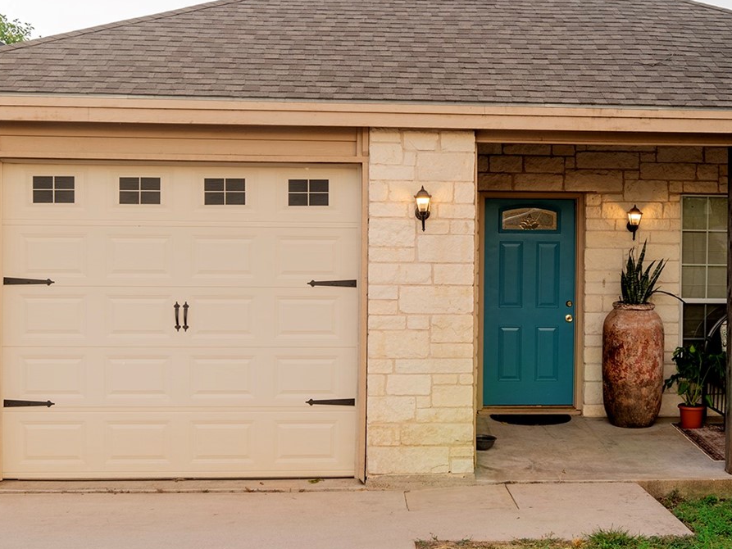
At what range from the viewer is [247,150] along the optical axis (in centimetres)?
726

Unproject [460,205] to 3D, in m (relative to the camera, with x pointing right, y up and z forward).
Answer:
(0.75, 0.54, 7.16)

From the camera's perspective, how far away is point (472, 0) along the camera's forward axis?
9.01 m

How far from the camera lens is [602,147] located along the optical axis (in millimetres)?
8161

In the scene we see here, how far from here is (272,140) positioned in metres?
7.24

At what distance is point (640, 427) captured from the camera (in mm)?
8738

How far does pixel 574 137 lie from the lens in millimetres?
7120

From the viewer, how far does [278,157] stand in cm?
726

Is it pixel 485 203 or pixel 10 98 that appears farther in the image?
pixel 485 203

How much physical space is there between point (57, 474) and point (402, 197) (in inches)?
135

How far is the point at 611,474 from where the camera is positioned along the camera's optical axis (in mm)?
7277

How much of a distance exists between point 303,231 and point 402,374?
1.37 meters

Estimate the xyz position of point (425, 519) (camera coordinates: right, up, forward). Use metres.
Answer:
(0.43, -1.69, 6.48)

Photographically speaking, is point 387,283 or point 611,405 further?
point 611,405

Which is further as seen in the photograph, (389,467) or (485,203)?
(485,203)

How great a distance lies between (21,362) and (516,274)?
4.53 metres

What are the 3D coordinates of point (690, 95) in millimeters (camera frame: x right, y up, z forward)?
(2552, 1405, 6972)

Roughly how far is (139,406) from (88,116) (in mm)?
2246

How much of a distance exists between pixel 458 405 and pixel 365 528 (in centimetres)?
136

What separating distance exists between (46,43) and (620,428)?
6114mm

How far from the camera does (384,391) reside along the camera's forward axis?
726 cm
